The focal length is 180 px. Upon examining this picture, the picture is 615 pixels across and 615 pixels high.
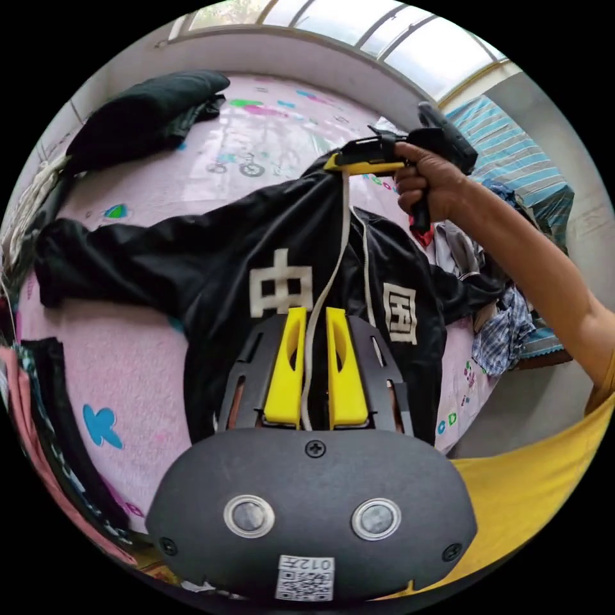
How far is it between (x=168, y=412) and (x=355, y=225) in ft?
1.454

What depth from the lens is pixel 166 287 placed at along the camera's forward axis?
187 mm

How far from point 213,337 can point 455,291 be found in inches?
22.88

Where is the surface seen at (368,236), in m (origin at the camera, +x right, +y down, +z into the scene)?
(0.114, -0.152, 0.324)

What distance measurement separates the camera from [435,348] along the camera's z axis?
0.340 m

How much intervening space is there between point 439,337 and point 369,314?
0.210 m

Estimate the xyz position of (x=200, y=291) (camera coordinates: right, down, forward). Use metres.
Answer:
(-0.138, -0.028, 0.203)

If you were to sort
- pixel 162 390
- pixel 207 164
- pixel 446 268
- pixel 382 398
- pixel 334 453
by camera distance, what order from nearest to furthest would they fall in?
pixel 334 453 → pixel 382 398 → pixel 162 390 → pixel 207 164 → pixel 446 268

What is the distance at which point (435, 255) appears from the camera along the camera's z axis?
49.5 centimetres

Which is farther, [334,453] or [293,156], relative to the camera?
[293,156]

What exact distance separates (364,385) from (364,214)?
1.320 ft

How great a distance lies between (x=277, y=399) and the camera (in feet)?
0.222

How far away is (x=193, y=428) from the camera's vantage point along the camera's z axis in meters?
0.186

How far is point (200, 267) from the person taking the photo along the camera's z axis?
0.679 feet

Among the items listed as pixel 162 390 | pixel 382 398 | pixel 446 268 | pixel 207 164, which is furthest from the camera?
pixel 446 268

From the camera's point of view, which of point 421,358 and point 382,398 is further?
point 421,358

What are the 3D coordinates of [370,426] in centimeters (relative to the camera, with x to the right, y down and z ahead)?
(2.4, 4.4, 6.0)

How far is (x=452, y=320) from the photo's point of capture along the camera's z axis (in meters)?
0.419

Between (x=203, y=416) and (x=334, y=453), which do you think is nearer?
(x=334, y=453)

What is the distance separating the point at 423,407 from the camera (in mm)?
308

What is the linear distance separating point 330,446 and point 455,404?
0.627 m

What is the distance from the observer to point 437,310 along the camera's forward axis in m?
0.365

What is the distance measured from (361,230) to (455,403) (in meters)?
0.577
